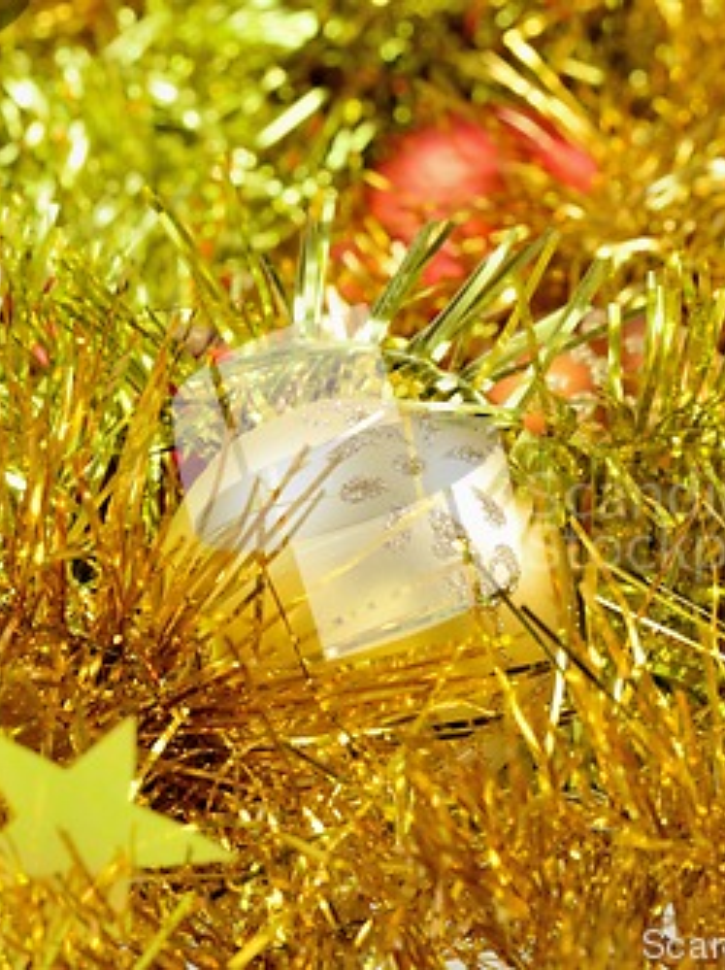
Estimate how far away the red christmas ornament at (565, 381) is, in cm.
110.0
